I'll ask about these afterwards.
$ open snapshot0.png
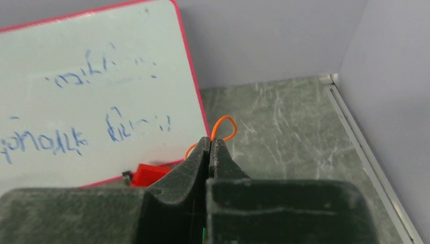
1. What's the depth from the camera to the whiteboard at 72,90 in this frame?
Close to 45.0 cm.
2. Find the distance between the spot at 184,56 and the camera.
45.7 cm from the camera.
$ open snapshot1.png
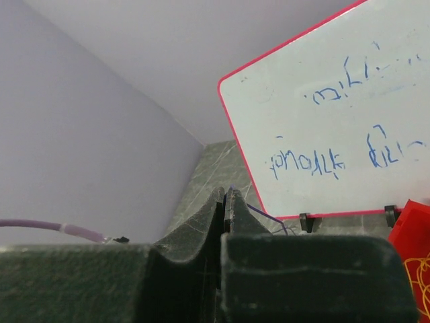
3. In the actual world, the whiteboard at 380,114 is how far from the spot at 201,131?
Straight line: 63.7 cm.
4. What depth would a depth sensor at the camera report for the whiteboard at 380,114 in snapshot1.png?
38.5 cm from the camera.
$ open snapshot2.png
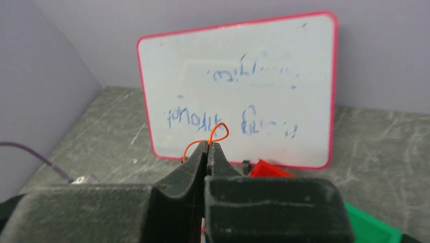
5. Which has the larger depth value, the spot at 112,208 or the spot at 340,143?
The spot at 340,143, by depth.
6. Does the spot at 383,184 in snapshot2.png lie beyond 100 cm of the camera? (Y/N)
N.
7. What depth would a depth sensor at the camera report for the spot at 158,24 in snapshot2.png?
It's 55.9 cm away.
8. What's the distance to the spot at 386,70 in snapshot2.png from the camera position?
About 45.6 cm.
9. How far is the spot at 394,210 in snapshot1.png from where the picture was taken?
Roughly 40.5 cm from the viewpoint.
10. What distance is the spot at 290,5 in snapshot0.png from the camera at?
Roughly 50.4 cm from the viewpoint.
